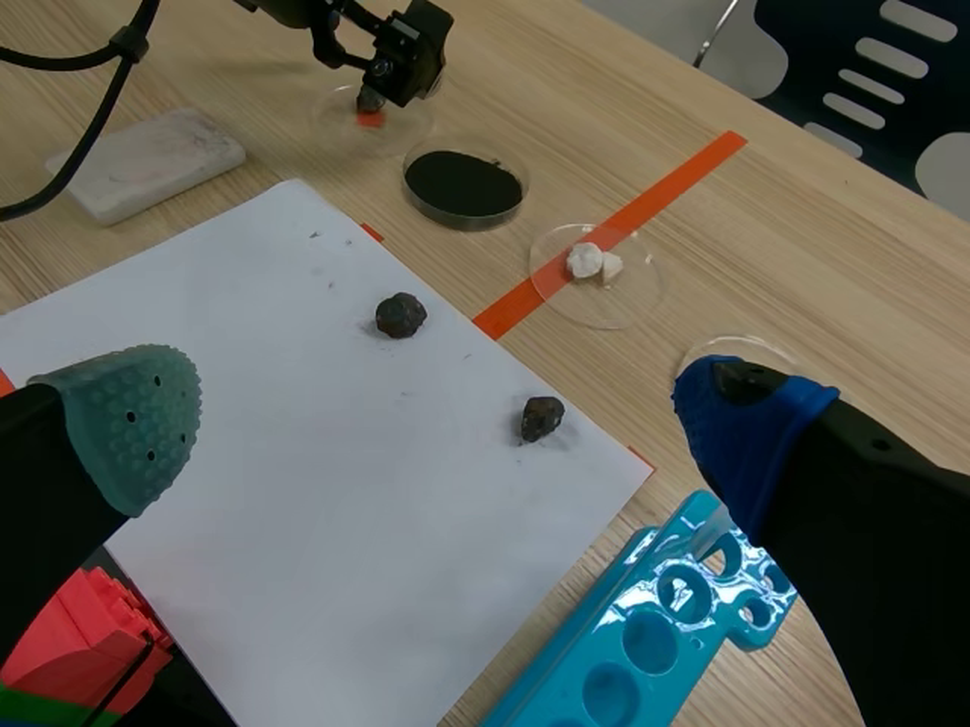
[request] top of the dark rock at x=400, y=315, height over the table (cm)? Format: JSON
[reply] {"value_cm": 1.9}
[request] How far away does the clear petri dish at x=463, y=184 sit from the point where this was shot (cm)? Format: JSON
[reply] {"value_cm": 41.8}
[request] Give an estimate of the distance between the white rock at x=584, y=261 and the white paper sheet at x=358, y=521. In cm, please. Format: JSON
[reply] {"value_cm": 20.8}
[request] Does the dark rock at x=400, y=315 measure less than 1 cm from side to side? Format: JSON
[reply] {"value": false}
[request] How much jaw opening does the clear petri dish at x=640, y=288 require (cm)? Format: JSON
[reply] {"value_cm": 9.1}
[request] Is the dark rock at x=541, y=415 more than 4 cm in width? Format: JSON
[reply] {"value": false}
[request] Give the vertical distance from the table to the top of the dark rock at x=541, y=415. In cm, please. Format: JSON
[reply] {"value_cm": 1.9}
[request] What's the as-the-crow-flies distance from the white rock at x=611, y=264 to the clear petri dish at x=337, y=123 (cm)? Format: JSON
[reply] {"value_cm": 23.6}
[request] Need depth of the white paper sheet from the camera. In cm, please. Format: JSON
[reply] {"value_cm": 27.9}
